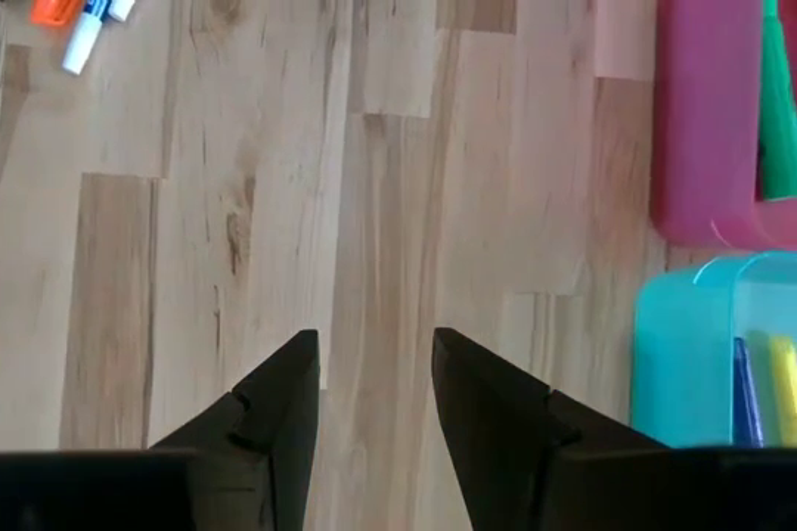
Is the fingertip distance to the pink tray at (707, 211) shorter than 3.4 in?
No

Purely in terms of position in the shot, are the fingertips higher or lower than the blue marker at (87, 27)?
Lower

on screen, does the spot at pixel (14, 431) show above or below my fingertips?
Below

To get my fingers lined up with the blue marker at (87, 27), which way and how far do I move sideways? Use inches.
left by 5.3

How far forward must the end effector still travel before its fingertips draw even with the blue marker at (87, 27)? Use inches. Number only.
6.6

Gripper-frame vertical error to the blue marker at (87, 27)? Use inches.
up by 3.3

